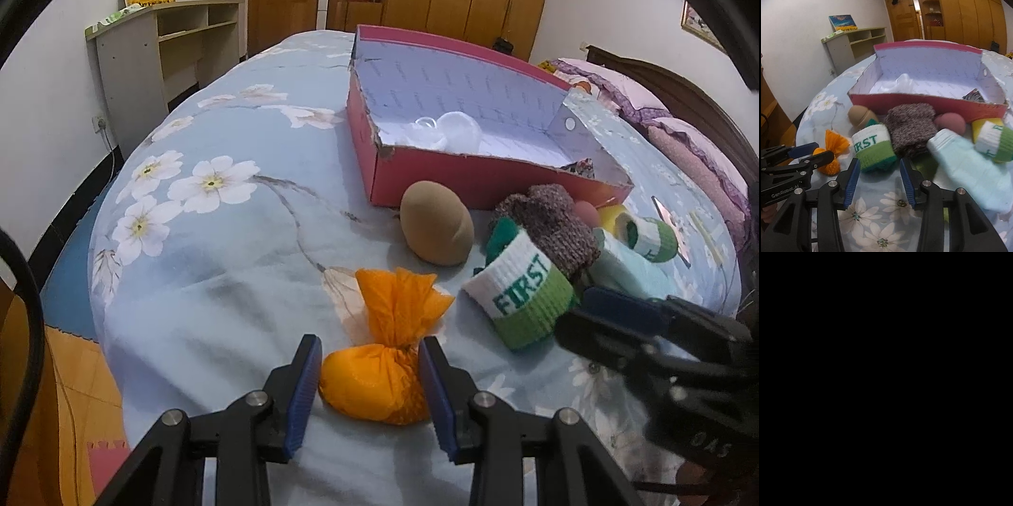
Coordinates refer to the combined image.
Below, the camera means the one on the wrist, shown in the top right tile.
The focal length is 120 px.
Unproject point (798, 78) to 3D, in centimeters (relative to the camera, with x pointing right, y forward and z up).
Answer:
(-98.4, 98.6, 54.7)

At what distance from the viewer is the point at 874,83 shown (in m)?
0.291

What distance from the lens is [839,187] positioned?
0.233 ft

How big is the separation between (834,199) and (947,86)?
10.83 inches

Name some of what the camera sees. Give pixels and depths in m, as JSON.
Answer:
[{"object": "yellow sponge block", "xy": [978, 126], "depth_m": 0.139}, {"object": "green cuff", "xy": [874, 149], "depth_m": 0.133}, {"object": "smooth light blue ribbed sock", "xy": [967, 165], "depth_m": 0.088}, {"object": "dusty pink rounded sponge", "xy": [950, 123], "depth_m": 0.140}, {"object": "nubbly grey-brown knitted sock", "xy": [910, 129], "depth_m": 0.134}]

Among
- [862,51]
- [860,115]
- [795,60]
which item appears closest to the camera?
[860,115]

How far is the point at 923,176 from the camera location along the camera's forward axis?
0.130 metres

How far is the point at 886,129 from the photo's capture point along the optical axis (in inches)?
6.17

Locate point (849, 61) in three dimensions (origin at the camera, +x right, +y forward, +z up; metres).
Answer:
(-0.441, 1.259, 0.785)

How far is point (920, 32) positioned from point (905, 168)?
3352 mm

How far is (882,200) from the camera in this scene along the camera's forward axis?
120mm

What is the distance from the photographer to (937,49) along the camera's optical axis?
0.222 metres

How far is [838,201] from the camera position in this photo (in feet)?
0.197

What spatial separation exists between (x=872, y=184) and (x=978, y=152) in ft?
0.422

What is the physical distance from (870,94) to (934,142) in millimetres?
121

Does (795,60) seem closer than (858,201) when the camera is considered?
No

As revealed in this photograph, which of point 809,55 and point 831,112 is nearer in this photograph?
point 831,112

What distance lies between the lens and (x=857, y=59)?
1.736m
